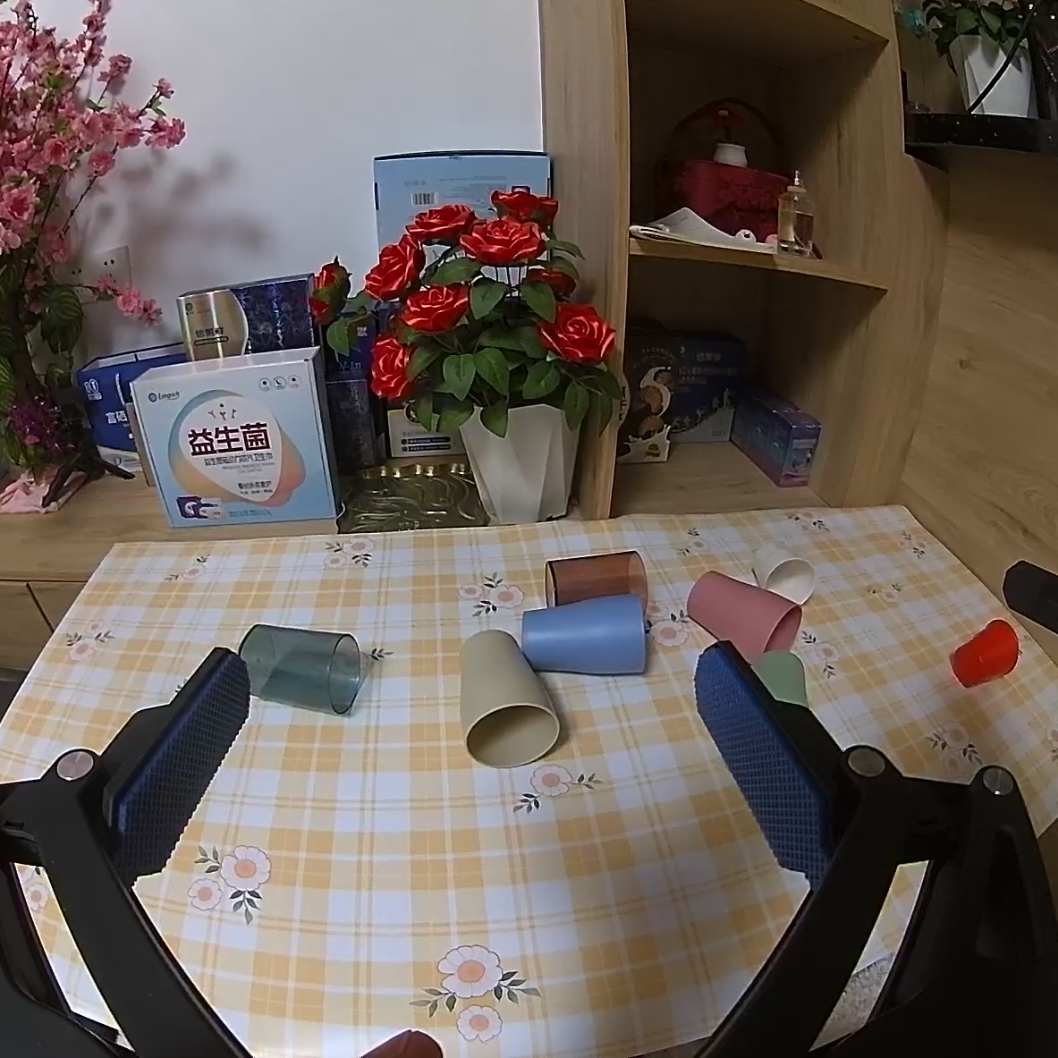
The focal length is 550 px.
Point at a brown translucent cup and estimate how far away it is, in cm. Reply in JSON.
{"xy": [600, 575], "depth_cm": 51.2}
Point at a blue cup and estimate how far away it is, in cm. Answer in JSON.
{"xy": [596, 636], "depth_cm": 44.7}
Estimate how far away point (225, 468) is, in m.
0.726
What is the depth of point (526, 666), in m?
0.425
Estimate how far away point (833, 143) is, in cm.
58.8
